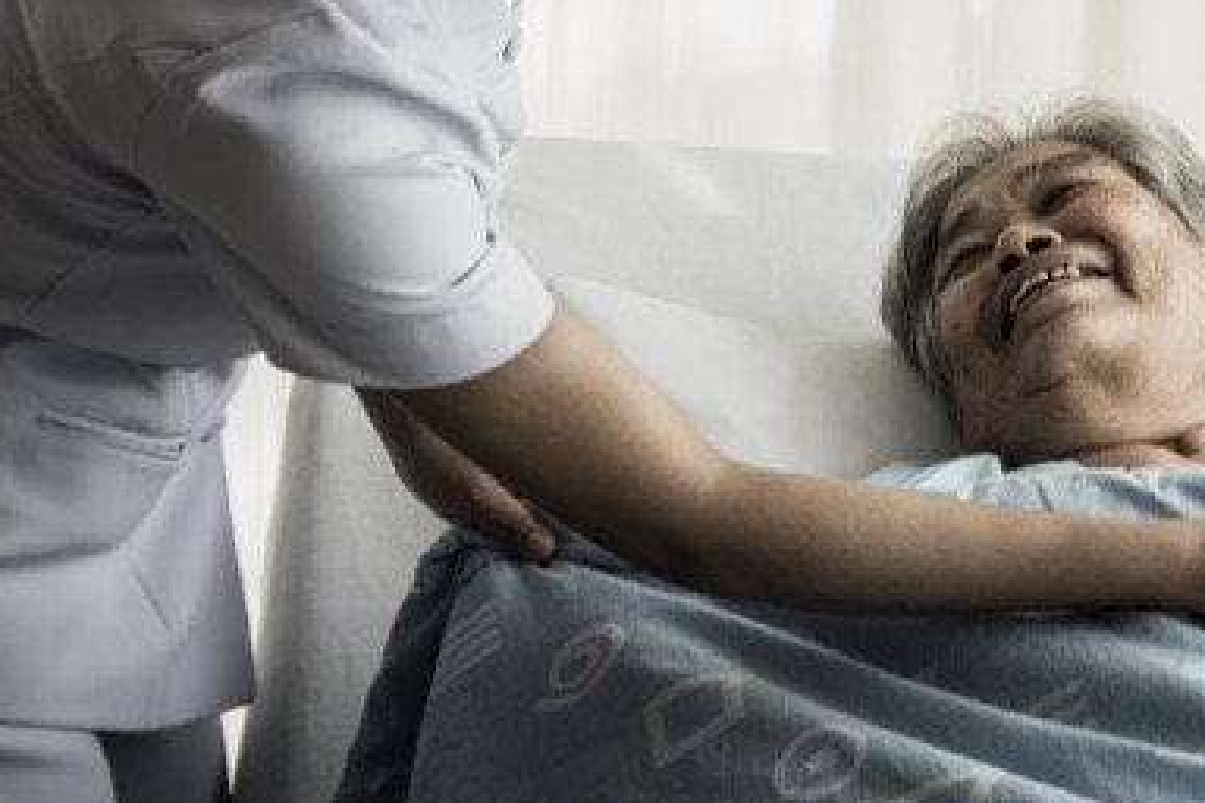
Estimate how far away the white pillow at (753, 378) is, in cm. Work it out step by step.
Edge pixels: (560, 281), (950, 452)
Actual size ≈ 33.7 cm
Apparent size = √((950 - 560)² + (452 - 281)²) = 426 px
Focal length ≈ 2700 px
Distance = focal length × actual size / apparent size = 2700 × 33.7 / 426 = 213.6 cm
